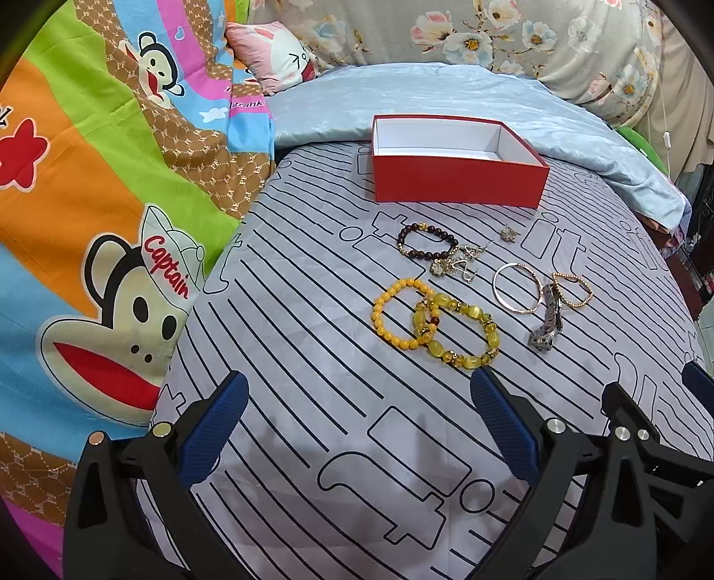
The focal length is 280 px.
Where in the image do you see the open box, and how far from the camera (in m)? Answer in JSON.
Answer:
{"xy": [460, 179], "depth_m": 0.291}

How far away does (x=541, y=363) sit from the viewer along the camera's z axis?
18.7 centimetres

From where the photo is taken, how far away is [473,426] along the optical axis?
167 millimetres

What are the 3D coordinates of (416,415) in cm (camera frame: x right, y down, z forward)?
(4.2, 8.9, 17.8)

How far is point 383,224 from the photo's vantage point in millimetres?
305

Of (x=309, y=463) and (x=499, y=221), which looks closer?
(x=309, y=463)

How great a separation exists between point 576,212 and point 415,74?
86.7 centimetres

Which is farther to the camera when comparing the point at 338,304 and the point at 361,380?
the point at 338,304

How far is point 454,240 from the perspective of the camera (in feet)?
0.89

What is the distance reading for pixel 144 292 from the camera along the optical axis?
0.21m

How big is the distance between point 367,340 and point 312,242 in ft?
0.43

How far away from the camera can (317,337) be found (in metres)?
0.23

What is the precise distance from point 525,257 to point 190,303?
14.67 inches

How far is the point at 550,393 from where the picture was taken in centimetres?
16.9

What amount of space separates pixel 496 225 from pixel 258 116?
1.667 feet

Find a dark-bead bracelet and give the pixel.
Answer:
(427, 241)

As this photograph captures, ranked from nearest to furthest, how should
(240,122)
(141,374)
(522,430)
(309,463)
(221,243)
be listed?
1. (522,430)
2. (309,463)
3. (141,374)
4. (221,243)
5. (240,122)

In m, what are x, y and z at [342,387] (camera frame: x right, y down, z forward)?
(-0.011, 0.073, 0.198)

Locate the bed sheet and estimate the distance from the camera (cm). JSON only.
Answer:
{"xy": [313, 402], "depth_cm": 19.2}

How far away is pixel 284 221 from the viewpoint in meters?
0.32
